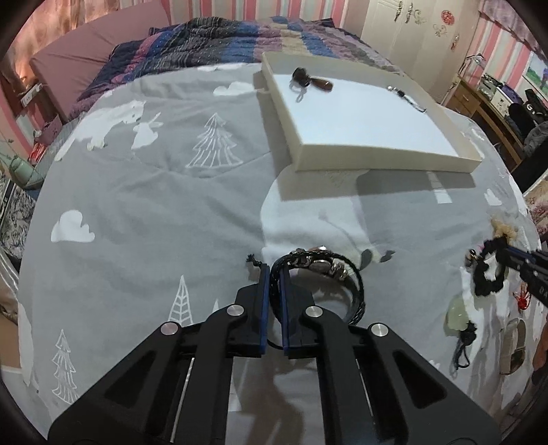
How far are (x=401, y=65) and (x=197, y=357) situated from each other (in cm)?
292.9

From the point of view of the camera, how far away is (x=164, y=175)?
0.174m

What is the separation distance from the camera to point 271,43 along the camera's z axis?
0.972 m

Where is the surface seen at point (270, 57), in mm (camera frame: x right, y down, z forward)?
(-5, -260, 270)

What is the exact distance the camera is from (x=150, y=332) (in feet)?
0.368

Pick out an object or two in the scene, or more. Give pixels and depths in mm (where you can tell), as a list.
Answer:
- black braided bracelet (329, 274)
- grey bedspread (144, 191): 164 mm
- brown pendant (310, 80): 274 mm
- black scrunchie (490, 274)
- shallow white tray (377, 160): 187 mm

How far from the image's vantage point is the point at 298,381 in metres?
0.109

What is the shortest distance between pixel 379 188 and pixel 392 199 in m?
0.017

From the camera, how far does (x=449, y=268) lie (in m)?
0.155

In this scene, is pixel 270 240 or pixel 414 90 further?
pixel 414 90

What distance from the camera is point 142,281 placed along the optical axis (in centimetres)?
12.9

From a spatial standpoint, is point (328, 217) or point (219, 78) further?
point (219, 78)

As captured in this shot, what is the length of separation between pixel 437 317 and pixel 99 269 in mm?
293

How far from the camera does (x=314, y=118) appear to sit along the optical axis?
232 mm

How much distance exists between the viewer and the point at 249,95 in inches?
9.62

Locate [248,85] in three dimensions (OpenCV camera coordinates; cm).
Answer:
(-3.6, -19.1, 25.9)

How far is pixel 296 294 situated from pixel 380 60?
5.569 feet

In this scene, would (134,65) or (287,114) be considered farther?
(134,65)
